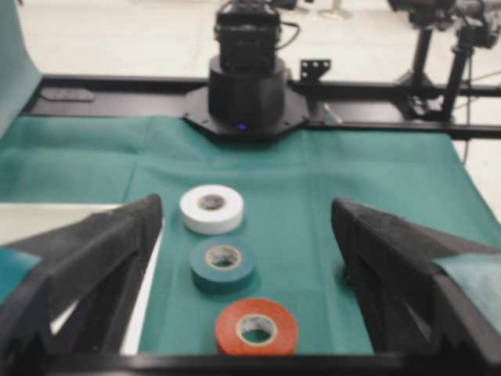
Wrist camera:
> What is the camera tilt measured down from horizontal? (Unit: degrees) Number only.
34
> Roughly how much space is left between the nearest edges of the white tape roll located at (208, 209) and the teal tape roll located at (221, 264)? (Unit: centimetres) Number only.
3.0
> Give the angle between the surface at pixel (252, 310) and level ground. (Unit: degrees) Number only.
9
